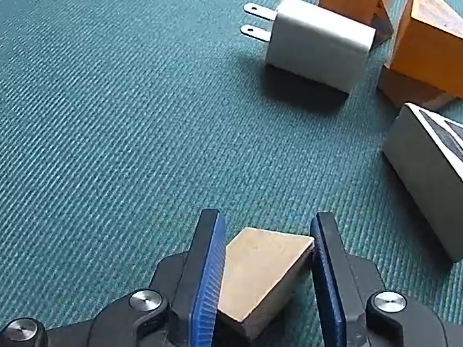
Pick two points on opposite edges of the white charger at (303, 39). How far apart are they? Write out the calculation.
Physical size ≈ 3.2 cm
Endpoints: (291, 73), (316, 5)
Size in pixels = √((316 − 291)² + (73 − 5)²) = 72 px
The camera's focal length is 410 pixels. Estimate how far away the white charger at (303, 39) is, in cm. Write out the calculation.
Distance = focal length × physical size ÷ size in pixels = 410 × 3.2 ÷ 72 = 18.2 cm
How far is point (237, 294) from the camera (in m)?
0.104
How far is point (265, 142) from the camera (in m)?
0.162
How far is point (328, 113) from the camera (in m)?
0.177
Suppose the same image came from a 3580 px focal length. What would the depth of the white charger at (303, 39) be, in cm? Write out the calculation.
Distance = focal length × physical size ÷ size in pixels = 3580 × 3.2 ÷ 72 = 159.1 cm
